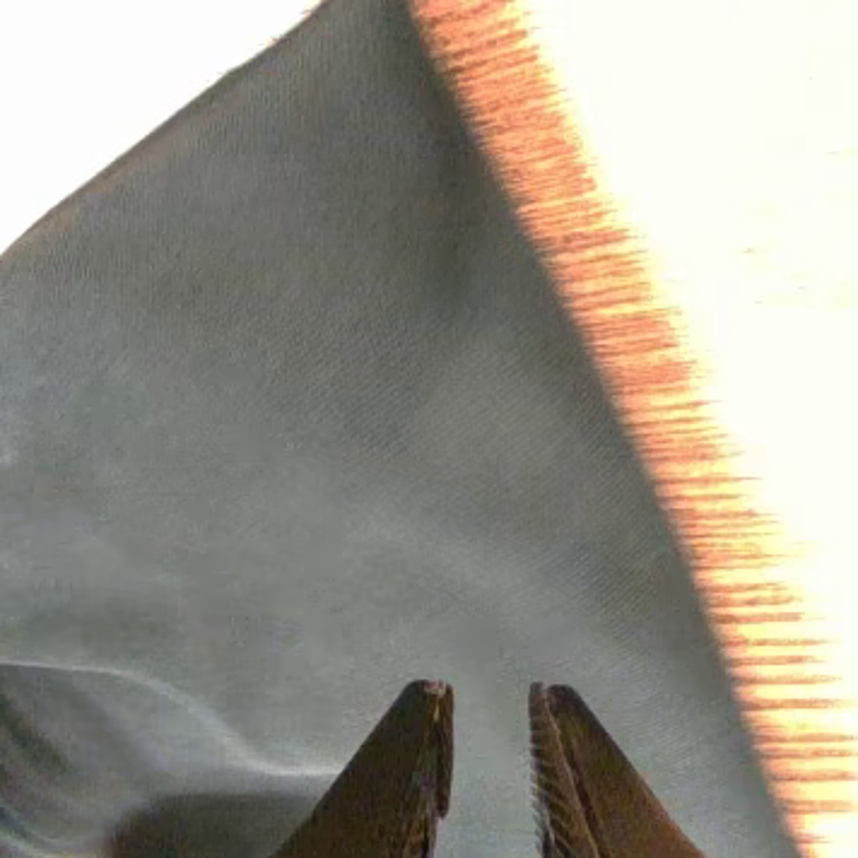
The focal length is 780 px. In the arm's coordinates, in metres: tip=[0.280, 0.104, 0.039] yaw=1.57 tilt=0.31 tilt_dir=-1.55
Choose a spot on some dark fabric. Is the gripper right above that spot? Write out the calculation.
Dark fabric: pixel (215, 483)
Spot straight below the gripper: (581, 509)
Offset right in the image ≈ -0.074 m
Offset up in the image ≈ -0.005 m (measured in the arm's xy plane; from this camera angle, the point appears above the landing spot)
Image right, in the arm's axes = (cos(yaw), sin(yaw)) = (cos(1.57), sin(1.57)) = (0.001, 1.000)
Image up, in the arm's axes = (-sin(yaw), cos(yaw)) = (-1.000, 0.001)
Move = offset right × image right + offset up × image up = -0.074 × (0.001, 1.000) + (-0.005) × (-1.000, 0.001) = (0.005, -0.074) m
Target = tip + move = (0.280, 0.104) + (0.005, -0.074) = (0.285, 0.030) m
Length of the move = √(0.005² + (-0.074)²) = 0.074 m
Lined up (within 0.02 m)? 0.074 ≥ 0.02, so no
